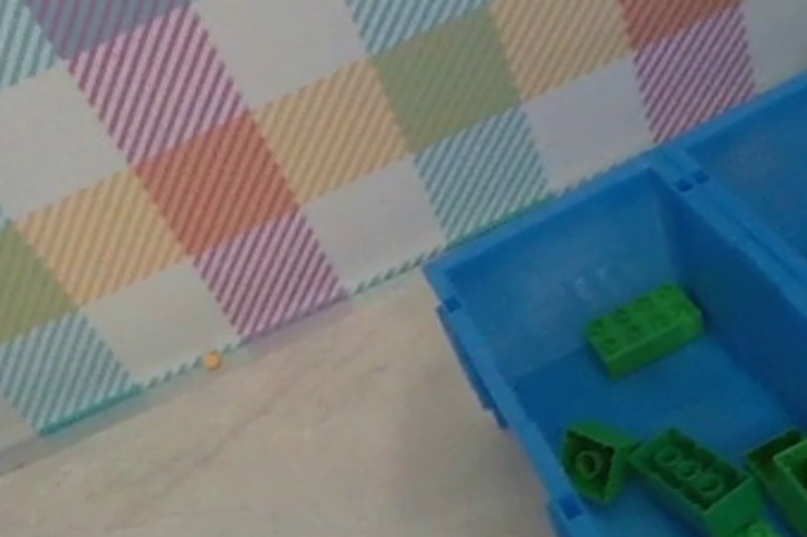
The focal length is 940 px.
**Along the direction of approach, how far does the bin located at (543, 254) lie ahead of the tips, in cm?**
37.8 cm along the approach axis.

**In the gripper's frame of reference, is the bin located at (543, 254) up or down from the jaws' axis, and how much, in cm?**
Move 21.9 cm down.

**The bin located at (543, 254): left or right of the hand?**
I'd say right.

